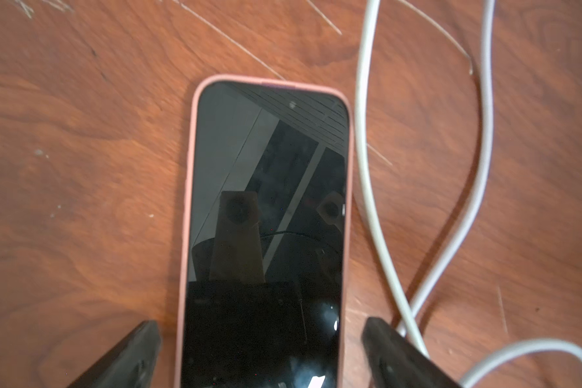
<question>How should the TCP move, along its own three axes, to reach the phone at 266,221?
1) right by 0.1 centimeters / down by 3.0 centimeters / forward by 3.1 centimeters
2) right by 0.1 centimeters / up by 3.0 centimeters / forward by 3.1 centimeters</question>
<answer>2)</answer>
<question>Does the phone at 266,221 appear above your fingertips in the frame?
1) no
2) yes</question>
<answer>2)</answer>
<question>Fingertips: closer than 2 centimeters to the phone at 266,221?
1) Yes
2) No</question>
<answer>2)</answer>
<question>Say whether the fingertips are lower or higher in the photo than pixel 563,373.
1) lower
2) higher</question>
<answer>2)</answer>
